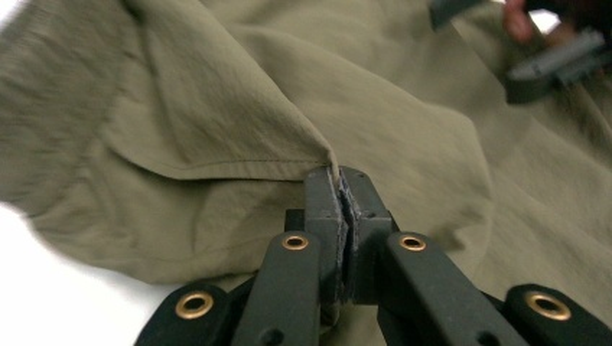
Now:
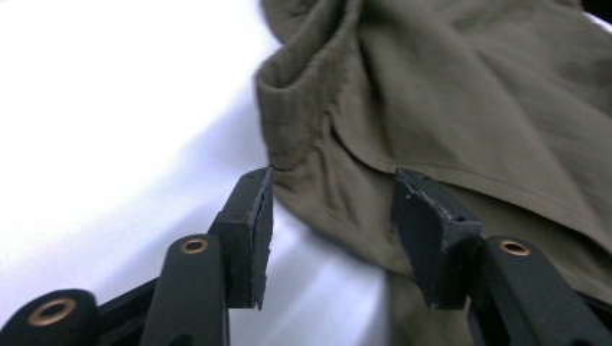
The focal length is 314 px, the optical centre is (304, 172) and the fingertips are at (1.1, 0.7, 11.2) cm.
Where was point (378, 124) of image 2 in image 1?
[173, 130]
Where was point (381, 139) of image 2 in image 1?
[175, 146]
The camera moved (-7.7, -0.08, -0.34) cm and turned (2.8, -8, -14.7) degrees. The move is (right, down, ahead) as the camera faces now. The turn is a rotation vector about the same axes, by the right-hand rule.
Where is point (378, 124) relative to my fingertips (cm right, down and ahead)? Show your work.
Same point in image 1: (173, 130)
Lens distortion: small
Corrected for the turn = (173, 130) rotated by (-2.8, 8, 14.7) degrees = (234, 122)
Disparity in x = 234 - 378 = -144 px
Pixels from centre = 234 - 304 = -70 px
Depth = (focal length * move right - pixels from centre * move ahead) / disparity = (314 * (-7.7) - (-70) * (-0.34)) / (-144) = (-2417.8 - 23.8) / (-144) = -2441.6 / (-144) = 17.0 cm
Right of the camera = (x - centre x) * depth / focal length = (378 - 304) * 17.0 / 314 = 4.0 cm
Down from the camera = (y - centre y) * depth / focal length = (124 - 172) * 17.0 / 314 = -2.6 cm
From the fingertips = (right, down, depth) - fingertips = (4.0, -2.6, 17.0) - (1.1, 0.7, 11.2) = (2.9, -3.3, 5.8) cm
Would closing now pinch that exact spot? no
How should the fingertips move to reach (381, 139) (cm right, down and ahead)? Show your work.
Same point in image 1: (175, 146)
Lens distortion: small
Corrected for the turn = (175, 146) rotated by (-2.8, 8, 14.7) degrees = (232, 137)
Disparity in x = 232 - 381 = -149 px
Pixels from centre = 232 - 304 = -72 px
Depth = (focal length * move right - pixels from centre * move ahead) / disparity = (314 * (-7.7) - (-72) * (-0.34)) / (-149) = (-2417.8 - 24.48) / (-149) = -2442.28 / (-149) = 16.4 cm
Right of the camera = (x - centre x) * depth / focal length = (381 - 304) * 16.4 / 314 = 4.0 cm
Down from the camera = (y - centre y) * depth / focal length = (139 - 172) * 16.4 / 314 = -1.7 cm
From the fingertips = (right, down, depth) - fingertips = (4.0, -1.7, 16.4) - (1.1, 0.7, 11.2) = (2.9, -2.4, 5.2) cm
Would closing now pinch that exact spot? no
